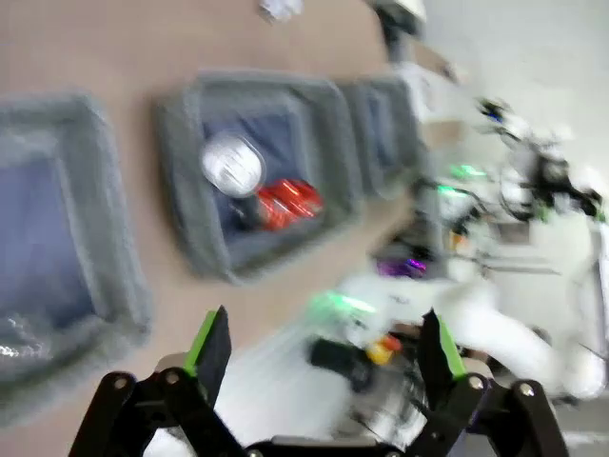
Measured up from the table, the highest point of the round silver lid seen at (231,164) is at 0.12 metres.
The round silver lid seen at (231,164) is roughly 0.06 metres across.
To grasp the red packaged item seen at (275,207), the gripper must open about 0.06 metres.
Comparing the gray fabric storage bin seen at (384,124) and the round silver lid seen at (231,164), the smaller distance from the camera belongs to the round silver lid.
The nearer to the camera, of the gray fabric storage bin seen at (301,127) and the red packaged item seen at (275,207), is the red packaged item.
